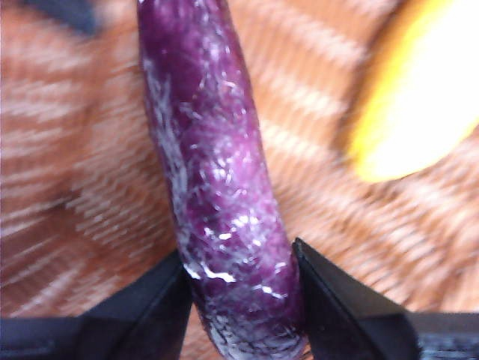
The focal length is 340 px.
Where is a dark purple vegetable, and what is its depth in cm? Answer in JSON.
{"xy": [233, 245], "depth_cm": 9.4}
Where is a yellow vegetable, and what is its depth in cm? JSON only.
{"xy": [416, 106], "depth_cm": 13.6}
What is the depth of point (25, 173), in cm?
13.9
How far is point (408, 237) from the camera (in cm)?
18.2
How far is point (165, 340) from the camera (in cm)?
9.7
